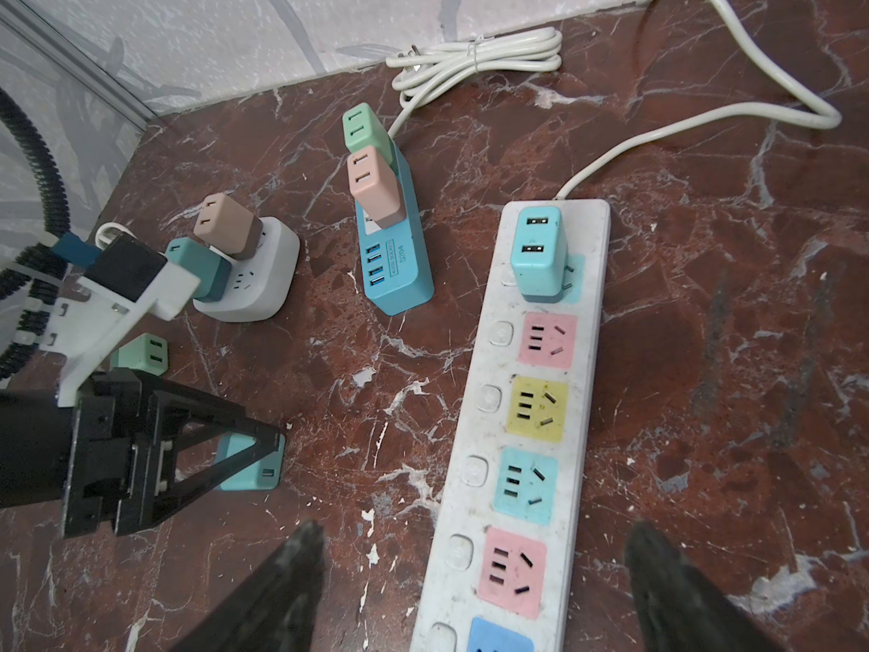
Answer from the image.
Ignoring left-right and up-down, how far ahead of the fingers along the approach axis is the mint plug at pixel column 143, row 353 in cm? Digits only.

26.8

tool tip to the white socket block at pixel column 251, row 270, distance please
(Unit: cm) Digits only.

35.3

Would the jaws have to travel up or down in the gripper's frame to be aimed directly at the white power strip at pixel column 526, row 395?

down

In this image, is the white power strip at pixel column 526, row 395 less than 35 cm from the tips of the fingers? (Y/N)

Y

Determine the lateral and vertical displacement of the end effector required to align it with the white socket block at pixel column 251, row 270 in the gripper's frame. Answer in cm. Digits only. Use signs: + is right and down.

[-20.8, 2.7]

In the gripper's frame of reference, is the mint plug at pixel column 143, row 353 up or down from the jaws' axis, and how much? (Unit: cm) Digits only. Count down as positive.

10.3

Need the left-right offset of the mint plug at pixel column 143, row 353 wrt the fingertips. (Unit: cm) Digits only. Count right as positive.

-33.0

